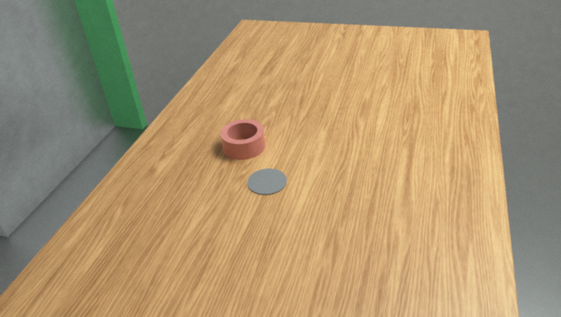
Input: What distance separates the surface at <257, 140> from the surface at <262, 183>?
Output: 12.4 centimetres.
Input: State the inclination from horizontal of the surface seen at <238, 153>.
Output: 90°.
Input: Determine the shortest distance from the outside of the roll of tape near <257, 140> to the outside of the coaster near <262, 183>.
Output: 5.7 centimetres.
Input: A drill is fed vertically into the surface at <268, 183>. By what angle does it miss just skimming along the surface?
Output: 90°.
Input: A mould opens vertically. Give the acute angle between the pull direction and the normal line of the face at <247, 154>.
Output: 90°.
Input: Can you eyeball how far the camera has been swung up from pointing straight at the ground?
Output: 53°.
